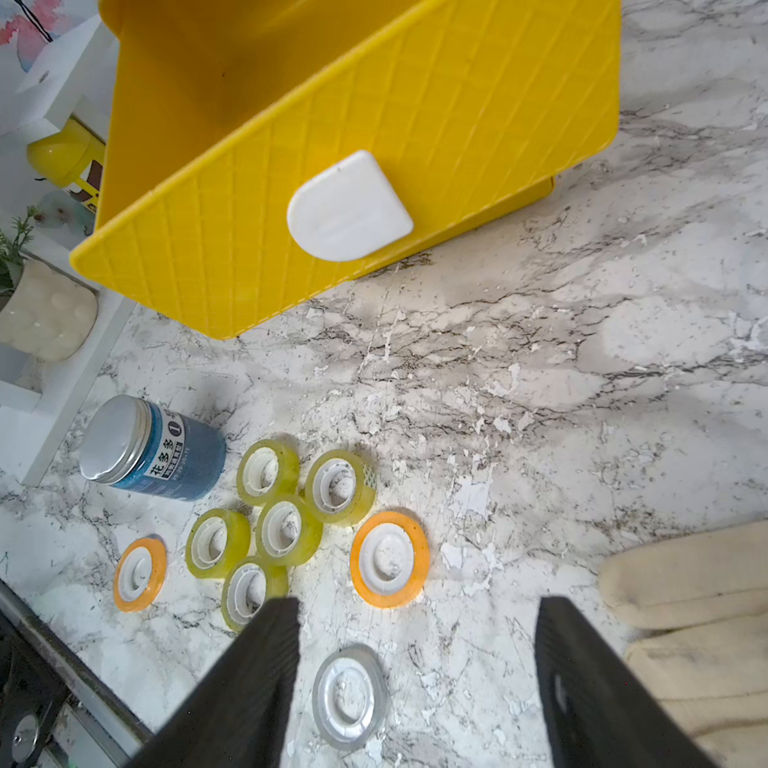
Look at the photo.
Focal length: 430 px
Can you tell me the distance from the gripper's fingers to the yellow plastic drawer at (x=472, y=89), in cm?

About 13.2 centimetres

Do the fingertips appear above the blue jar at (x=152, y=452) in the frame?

No

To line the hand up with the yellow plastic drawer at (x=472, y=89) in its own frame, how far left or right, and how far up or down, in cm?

Right: 1.8 centimetres and up: 10.2 centimetres

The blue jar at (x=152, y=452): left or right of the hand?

Left

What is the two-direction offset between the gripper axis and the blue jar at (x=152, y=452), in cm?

Left: 18.8 centimetres and down: 9.8 centimetres

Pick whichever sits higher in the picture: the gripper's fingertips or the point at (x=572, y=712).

The gripper's fingertips

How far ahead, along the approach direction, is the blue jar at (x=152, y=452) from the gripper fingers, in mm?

About 198 millimetres

